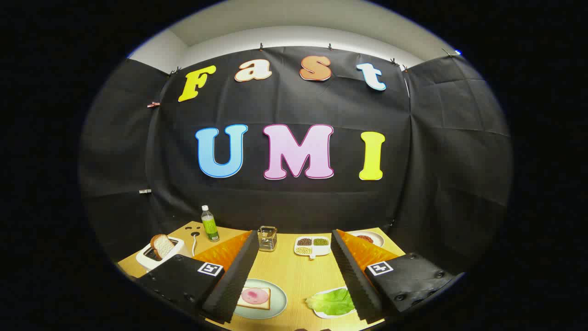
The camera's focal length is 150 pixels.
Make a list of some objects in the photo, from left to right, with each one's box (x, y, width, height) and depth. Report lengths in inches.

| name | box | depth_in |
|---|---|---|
| yellow letter | [178, 65, 38, 37] | 26.7 |
| blue letter | [195, 124, 53, 54] | 28.8 |
| green plastic bottle | [201, 205, 19, 37] | 22.5 |
| yellow letter | [235, 59, 37, 23] | 27.3 |
| clear glass container | [257, 226, 20, 25] | 22.3 |
| pink letter | [263, 124, 71, 56] | 29.6 |
| white divided dish | [294, 236, 37, 23] | 21.7 |
| round plate | [348, 230, 36, 17] | 22.1 |
| blue letter | [356, 63, 30, 28] | 28.1 |
| yellow letter | [359, 131, 26, 49] | 30.9 |

